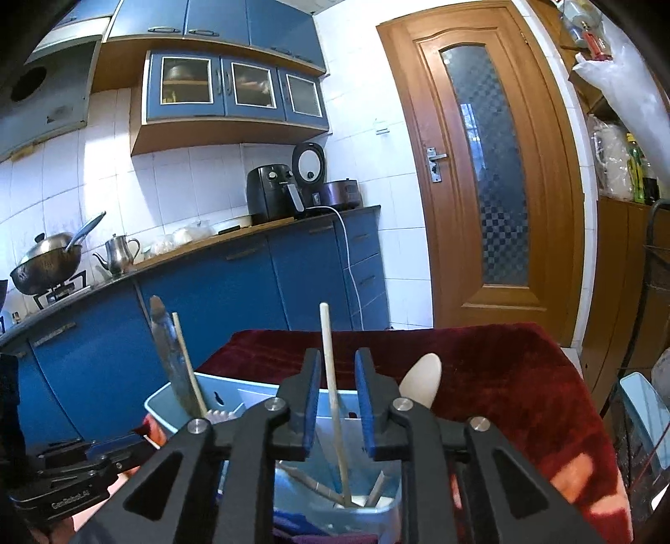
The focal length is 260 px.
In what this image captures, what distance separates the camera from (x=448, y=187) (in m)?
1.11

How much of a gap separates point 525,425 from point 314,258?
0.96 m

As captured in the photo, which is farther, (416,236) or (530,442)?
(416,236)

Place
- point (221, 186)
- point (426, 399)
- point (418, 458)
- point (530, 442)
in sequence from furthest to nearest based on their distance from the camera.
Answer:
1. point (221, 186)
2. point (530, 442)
3. point (426, 399)
4. point (418, 458)

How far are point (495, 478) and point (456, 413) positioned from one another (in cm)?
21.3

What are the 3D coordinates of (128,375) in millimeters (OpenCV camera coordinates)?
(-557, 227, 494)

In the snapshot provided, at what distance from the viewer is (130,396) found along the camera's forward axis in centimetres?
49.1

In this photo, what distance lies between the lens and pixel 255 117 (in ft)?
3.14

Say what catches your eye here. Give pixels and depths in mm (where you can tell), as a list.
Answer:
- holder (235,393): 180 mm
- knife (170,356): 179 mm
- wooden chopstick (333,389)
- pale spoon bowl (423,379): 106 mm
- kettle (119,251): 739 mm
- wooden door (482,168): 972 mm

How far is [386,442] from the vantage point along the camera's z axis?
0.07m

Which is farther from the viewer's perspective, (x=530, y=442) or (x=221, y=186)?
(x=221, y=186)

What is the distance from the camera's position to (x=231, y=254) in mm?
748

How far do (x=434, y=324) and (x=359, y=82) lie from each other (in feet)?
4.96

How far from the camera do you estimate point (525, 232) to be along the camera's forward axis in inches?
37.61

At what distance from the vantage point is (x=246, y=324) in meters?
0.81

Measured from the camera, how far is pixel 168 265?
1.926 feet

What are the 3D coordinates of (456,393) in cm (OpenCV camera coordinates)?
(13.6, 11.6, 25.0)

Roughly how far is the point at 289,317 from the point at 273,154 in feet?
3.50
